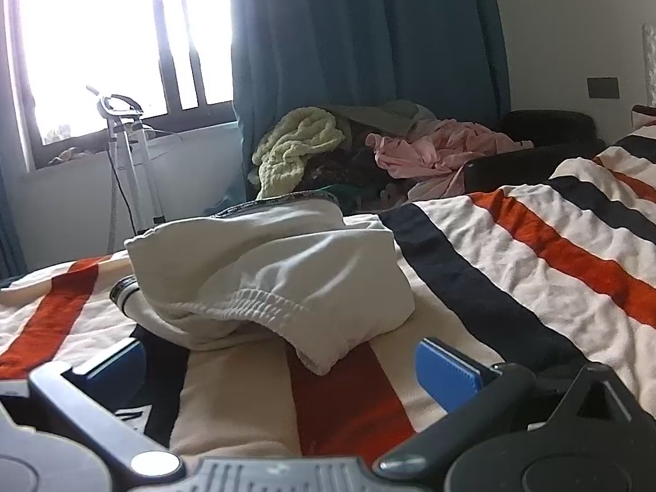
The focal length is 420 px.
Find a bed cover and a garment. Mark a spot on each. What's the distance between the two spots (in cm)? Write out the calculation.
Bed cover: pixel (608, 261), depth ≈ 49.3 cm
Garment: pixel (281, 267), depth ≈ 46.2 cm
Offset across the image ≈ 48.3 cm
Depth offset = 49.3 - 46.2 = 3.1 cm
Total distance = √(offset across the image² + depth offset²) = √(48.3² + 3.1²) = 48.4 cm
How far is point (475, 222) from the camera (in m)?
0.72
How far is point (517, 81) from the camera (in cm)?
182.7
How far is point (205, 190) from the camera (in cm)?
189.9
